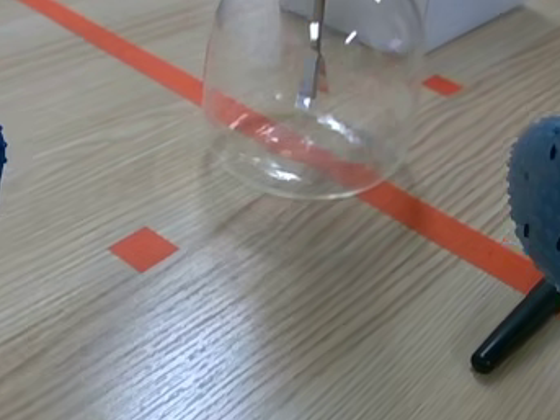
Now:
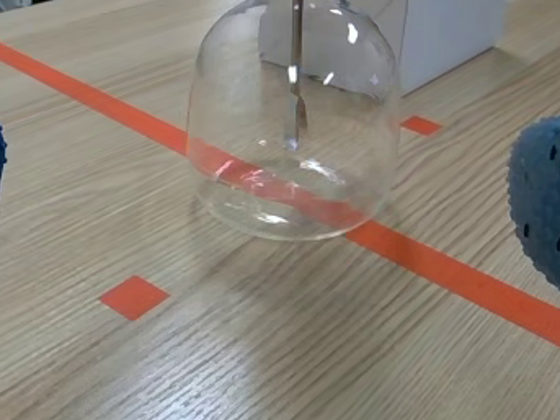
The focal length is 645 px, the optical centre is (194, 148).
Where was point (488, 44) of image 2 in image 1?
[518, 2]
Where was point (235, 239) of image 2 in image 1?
[246, 195]
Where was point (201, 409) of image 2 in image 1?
[206, 363]
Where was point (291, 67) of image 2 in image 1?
[313, 24]
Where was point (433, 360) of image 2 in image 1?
[438, 326]
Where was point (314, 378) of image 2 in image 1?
[318, 338]
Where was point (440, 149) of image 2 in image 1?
[459, 111]
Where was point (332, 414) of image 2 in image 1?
[334, 374]
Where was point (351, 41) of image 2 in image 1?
out of view
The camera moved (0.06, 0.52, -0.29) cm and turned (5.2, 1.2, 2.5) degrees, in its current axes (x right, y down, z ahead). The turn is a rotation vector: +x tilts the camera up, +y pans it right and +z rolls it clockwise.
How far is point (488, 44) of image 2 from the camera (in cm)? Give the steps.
Match in image 1: (518, 2)
Lens distortion: small
Without the rotation = (518, 2) rotated by (-5.2, -1.2, -2.5) degrees = (491, 50)
Shift in y = 50 − 44 = 6 px, too small to triangulate
Depth by eye ≈ 48.5 cm
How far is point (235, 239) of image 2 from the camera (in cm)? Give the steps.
Match in image 1: (246, 195)
Lens distortion: small
Without the rotation = (246, 195) rotated by (-5.2, -1.2, -2.5) degrees = (236, 252)
Shift in y = 252 − 239 = 13 px
Pixels from centre = 252 − 148 = 104 px
Depth = (focal length × move down − pixels from centre × move ahead) ÷ shift = (645 × 0.52 − 104 × (-0.29)) ÷ 13 = (335.4 − (-30.16)) ÷ 13 = 365.56 ÷ 13 = 28.1 cm
